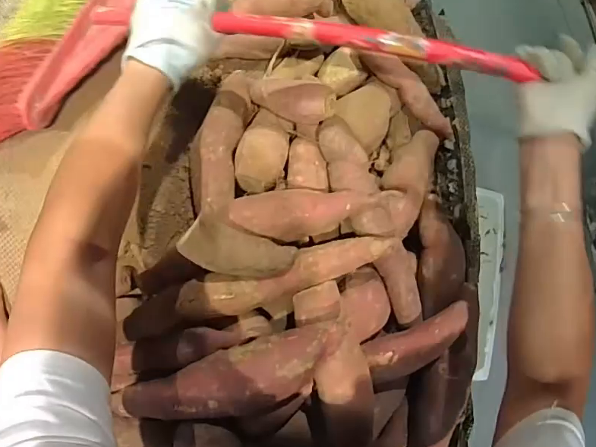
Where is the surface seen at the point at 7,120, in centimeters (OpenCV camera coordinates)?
(-28.9, -10.4, 39.4)

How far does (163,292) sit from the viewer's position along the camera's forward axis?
0.44 m

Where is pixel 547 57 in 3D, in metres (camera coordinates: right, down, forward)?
(0.235, -0.138, 0.357)

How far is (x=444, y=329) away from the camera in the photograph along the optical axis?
45.5 centimetres

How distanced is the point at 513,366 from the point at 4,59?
0.60 metres

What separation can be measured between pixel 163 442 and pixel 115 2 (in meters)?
0.49

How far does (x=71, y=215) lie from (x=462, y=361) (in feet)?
1.40

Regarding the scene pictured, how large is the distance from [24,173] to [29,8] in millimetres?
197

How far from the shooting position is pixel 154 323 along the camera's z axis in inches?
16.66

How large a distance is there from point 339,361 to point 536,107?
0.939 feet

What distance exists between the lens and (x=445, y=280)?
0.54 metres

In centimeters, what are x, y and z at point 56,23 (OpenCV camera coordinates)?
(-25.6, -22.2, 42.4)

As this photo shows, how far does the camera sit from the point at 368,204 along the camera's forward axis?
0.48m

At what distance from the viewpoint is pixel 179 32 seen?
0.40 metres

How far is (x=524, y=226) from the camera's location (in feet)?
1.21

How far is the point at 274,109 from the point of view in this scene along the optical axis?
0.51m

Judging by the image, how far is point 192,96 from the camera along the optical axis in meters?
0.55

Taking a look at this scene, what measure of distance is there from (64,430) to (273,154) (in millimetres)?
369
